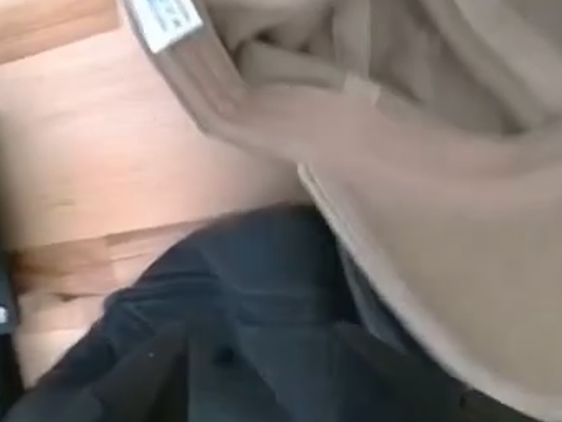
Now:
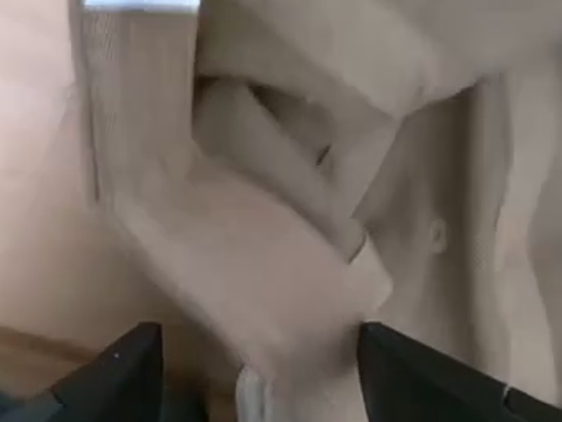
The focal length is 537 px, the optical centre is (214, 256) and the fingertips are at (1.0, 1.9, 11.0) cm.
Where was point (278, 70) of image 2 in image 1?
[256, 29]
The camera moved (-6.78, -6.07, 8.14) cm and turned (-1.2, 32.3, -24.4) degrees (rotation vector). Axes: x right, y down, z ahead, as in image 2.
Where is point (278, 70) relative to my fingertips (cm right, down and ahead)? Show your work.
In image 1: (256, 29)
Lens distortion: small
Without the rotation = (256, 29) rotated by (1.2, -32.3, 24.4) degrees = (48, -27)
Disparity in x = 48 - 278 = -230 px
Pixels from centre = 48 - 214 = -166 px
Depth = (focal length * move right - pixels from centre * move ahead) / disparity = (537 * (-6.78) - (-166) * 8.14) / (-230) = (-3640.86 - (-1351.24)) / (-230) = -2289.62 / (-230) = 10.0 cm
Right of the camera = (x - centre x) * depth / focal length = (278 - 214) * 10.0 / 537 = 1.2 cm
Down from the camera = (y - centre y) * depth / focal length = (70 - 256) * 10.0 / 537 = -3.5 cm
Offset = (right, down, depth) - fingertips = (1.2, -3.5, 10.0) - (1.0, 1.9, 11.0) = (0.2, -5.4, -1.0) cm
Is that point where the fingertips would close? no
